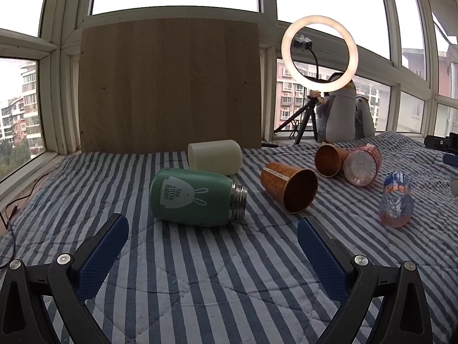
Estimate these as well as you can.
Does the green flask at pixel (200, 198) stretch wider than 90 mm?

No

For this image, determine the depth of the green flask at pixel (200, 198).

24.2 cm

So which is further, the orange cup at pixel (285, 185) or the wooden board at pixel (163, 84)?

The wooden board

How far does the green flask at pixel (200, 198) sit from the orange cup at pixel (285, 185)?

12.3 cm

